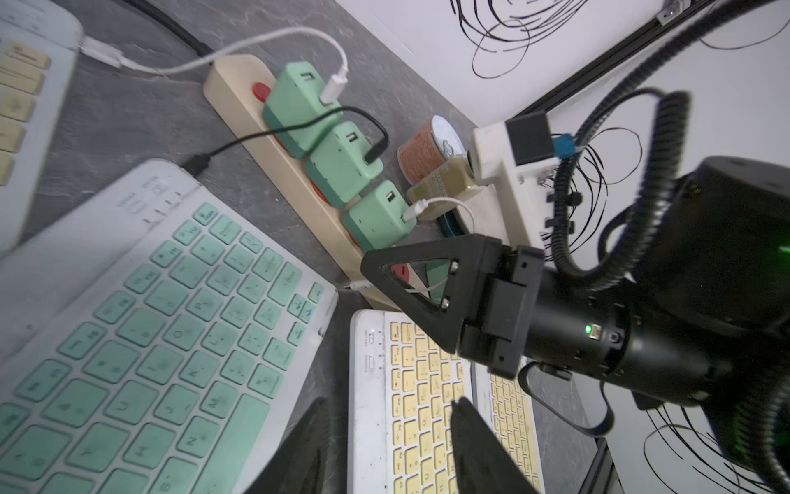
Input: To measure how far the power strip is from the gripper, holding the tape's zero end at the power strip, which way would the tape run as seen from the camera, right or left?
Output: right
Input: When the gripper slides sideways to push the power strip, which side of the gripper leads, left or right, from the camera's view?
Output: left
